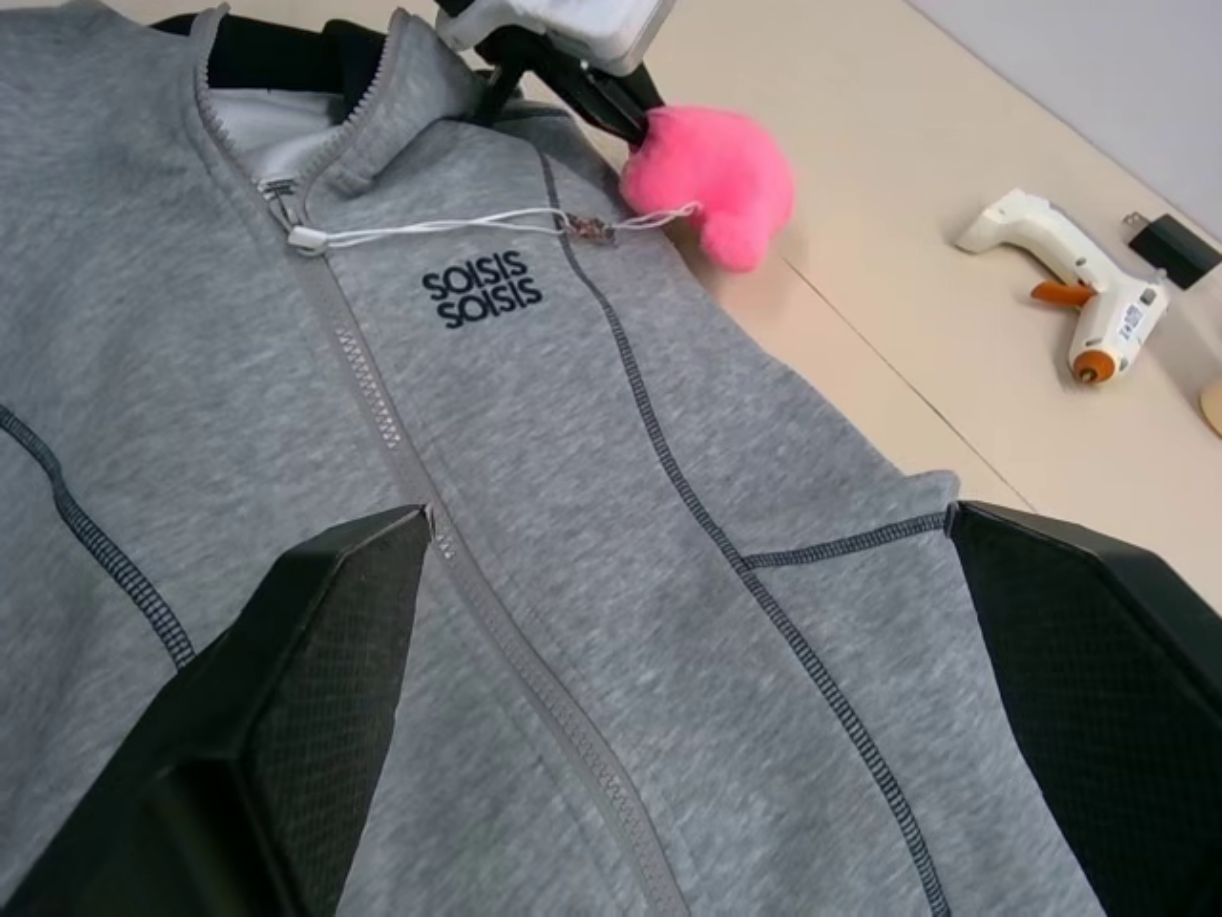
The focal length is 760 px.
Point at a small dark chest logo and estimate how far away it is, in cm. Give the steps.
Position in the image: (480, 298)
Edge pixels: (436, 303), (527, 273)
Size in pixels = √((527 − 436)² + (303 − 273)²) = 96 px
Real size ≈ 3.9 cm
Depth = focal length × real size / size in pixels = 760 × 3.9 / 96 = 30.9 cm
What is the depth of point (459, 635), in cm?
23.4
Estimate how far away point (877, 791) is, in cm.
22.1
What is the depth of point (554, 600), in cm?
24.8
